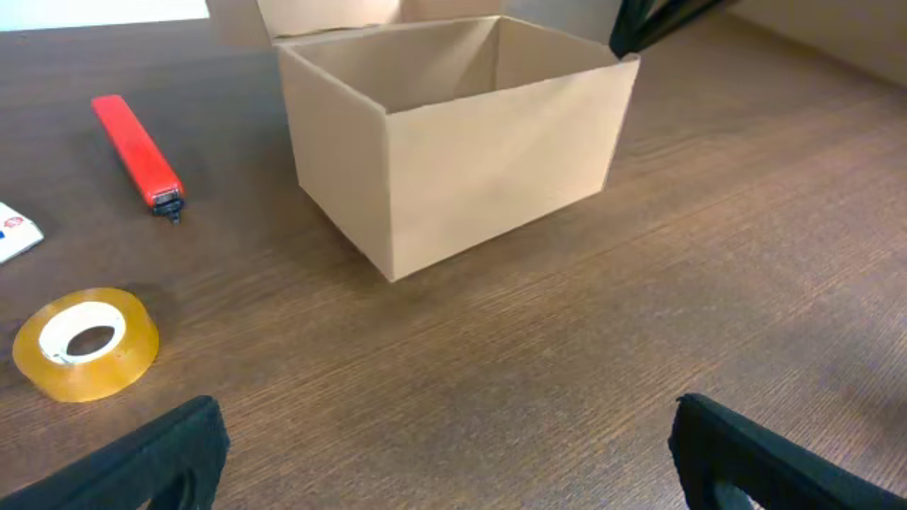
(1) If the yellow tape roll is the target, which direction of camera turn would correct the aim, right or left?
Solution: Left
(2) In normalised coordinates running from -1 at the left edge to +1 at the right edge, is the yellow tape roll's horizontal coordinate negative or positive?
Solution: Negative
